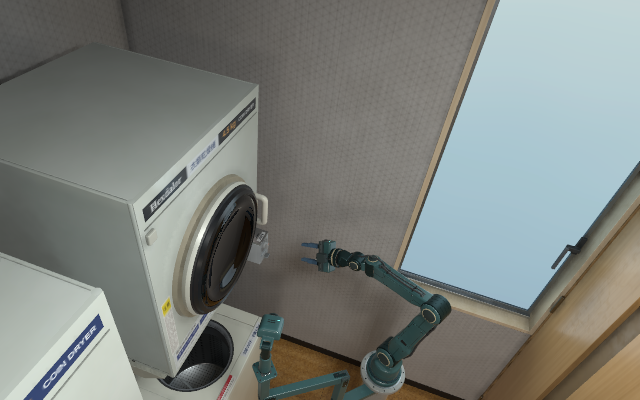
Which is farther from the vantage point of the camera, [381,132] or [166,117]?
[381,132]

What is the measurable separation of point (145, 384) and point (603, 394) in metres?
1.598

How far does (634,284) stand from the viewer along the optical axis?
4.410ft

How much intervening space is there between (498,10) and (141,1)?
126.0cm

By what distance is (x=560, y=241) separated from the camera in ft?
5.714

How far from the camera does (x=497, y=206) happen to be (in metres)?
1.734

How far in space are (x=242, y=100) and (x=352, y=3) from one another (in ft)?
1.704

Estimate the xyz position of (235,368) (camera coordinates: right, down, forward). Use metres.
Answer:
(-0.342, 0.681, 1.706)

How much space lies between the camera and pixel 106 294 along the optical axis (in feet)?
3.456

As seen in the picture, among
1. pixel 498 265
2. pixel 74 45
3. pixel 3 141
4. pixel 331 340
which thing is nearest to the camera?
pixel 3 141

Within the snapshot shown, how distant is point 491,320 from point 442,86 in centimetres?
119.6

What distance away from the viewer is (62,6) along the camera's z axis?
1.373 m

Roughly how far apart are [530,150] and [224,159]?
111.0 cm

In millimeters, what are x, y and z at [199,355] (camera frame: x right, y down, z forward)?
(-598, 772, 2095)

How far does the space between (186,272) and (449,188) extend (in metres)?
1.141

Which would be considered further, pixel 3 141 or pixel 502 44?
pixel 502 44

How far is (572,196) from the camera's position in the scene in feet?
5.267

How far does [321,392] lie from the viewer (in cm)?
249.4

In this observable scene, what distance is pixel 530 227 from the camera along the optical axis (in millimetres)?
1746

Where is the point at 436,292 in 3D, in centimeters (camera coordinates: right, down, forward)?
(57.6, 45.8, 208.8)

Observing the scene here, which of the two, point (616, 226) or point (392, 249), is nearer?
point (616, 226)

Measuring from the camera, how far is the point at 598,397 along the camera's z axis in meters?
1.353

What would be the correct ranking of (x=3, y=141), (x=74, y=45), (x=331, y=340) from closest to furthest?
(x=3, y=141), (x=74, y=45), (x=331, y=340)
